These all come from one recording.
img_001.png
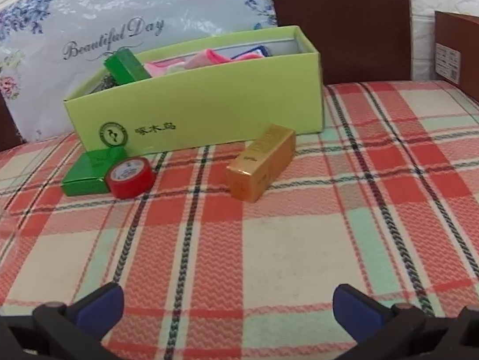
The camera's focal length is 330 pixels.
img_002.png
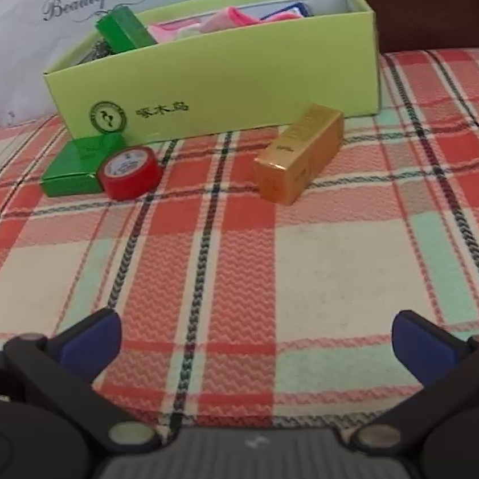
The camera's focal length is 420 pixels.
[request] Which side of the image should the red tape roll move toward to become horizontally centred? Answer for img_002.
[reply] right
